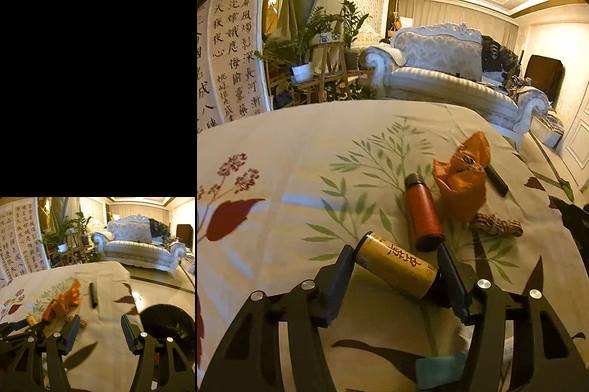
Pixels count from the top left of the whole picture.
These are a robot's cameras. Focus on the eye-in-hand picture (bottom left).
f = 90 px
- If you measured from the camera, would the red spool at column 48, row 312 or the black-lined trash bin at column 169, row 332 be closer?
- The red spool
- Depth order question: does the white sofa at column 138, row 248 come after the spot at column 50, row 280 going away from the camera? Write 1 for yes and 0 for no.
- 1
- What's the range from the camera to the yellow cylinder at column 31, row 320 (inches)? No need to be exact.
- 7 inches
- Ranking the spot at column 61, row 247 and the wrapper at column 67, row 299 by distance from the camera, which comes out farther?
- The spot at column 61, row 247
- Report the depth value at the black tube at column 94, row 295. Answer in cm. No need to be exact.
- 24 centimeters
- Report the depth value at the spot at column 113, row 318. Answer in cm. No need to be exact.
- 18 centimeters
